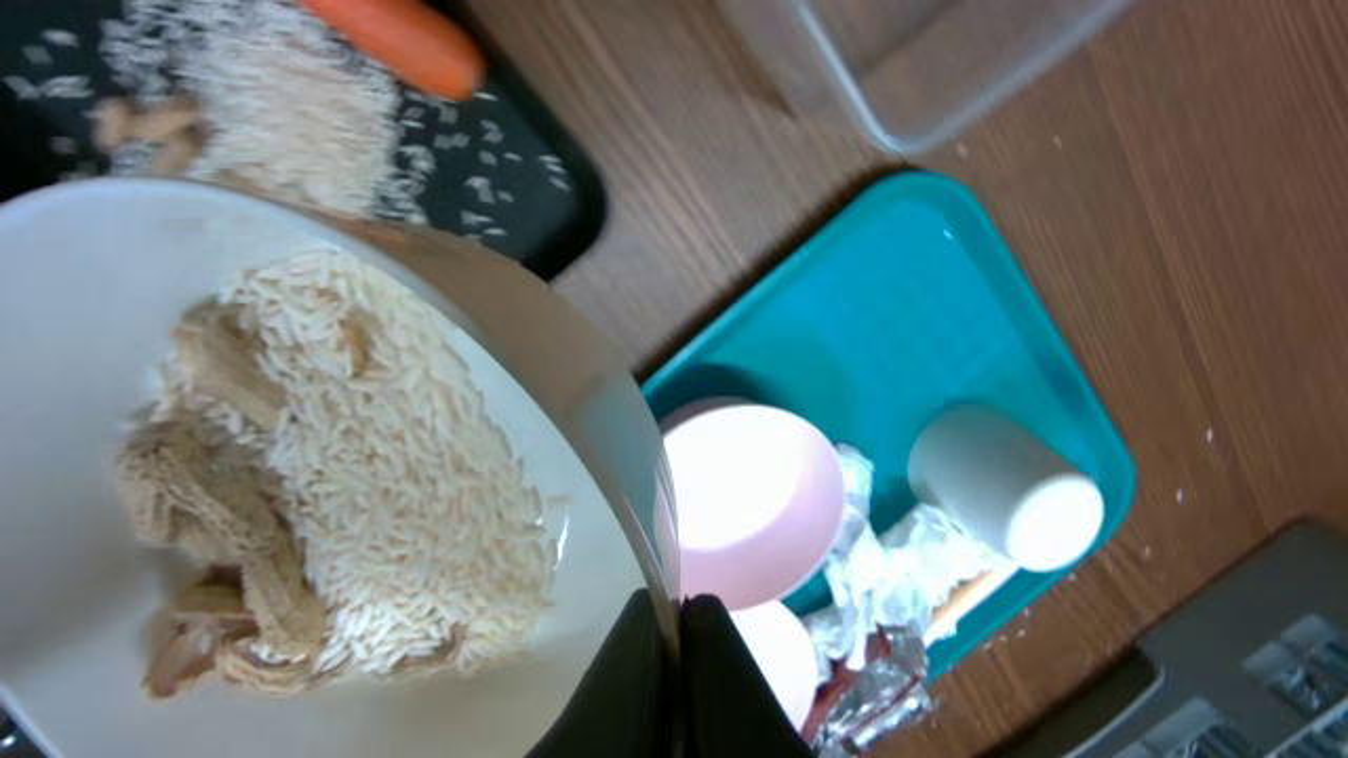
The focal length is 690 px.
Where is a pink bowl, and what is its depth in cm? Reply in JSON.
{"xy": [755, 472], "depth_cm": 38.7}
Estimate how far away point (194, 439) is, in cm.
12.3
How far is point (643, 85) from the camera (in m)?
0.318
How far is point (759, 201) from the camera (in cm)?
34.8
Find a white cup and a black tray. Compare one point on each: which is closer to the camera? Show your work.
White cup: pixel (984, 472), depth: about 36.9 cm
Black tray: pixel (550, 211), depth: about 32.5 cm
Comparison: 32.5 < 36.9
Closer to the camera: black tray
